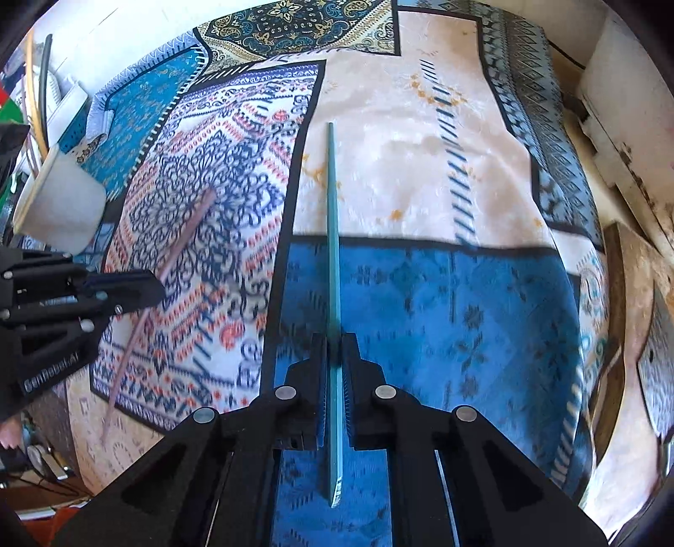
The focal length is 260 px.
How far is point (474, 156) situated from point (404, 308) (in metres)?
0.116

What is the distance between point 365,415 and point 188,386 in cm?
11.5

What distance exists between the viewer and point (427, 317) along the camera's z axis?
12.5 centimetres

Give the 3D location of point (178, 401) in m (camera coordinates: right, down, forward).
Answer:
(-0.094, 0.077, 0.129)

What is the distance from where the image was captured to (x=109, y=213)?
0.181 meters

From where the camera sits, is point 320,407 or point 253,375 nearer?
point 320,407

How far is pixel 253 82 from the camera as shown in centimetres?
19.7

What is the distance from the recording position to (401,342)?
12.4 centimetres

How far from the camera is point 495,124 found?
14.4 centimetres

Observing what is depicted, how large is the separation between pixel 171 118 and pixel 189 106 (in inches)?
0.93

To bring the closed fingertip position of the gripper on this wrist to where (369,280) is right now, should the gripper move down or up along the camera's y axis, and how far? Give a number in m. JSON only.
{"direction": "up", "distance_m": 0.035}

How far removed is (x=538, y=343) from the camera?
10.8 cm

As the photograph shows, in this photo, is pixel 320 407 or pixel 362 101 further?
pixel 362 101

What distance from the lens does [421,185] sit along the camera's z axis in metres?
0.143

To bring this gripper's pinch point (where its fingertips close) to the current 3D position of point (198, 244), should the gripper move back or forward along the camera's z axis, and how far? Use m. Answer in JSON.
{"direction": "forward", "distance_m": 0.024}

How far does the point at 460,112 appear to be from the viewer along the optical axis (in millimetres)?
153

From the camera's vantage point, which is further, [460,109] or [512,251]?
[460,109]

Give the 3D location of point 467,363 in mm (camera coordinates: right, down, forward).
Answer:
(71, 44, 116)

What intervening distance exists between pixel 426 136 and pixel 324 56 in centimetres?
15.1

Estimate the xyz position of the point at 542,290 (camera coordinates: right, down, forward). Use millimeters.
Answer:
(121, 7, 111)

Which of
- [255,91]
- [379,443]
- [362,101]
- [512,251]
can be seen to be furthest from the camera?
[255,91]

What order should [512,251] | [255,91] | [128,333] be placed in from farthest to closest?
[255,91] > [128,333] > [512,251]

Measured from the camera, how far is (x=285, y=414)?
0.071 meters

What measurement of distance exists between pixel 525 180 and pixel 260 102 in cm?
21.8

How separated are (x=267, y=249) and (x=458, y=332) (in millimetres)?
114

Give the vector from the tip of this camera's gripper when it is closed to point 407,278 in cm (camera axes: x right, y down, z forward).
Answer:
(3.9, -3.6, 0.2)

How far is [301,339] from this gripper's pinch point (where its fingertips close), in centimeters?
1.6
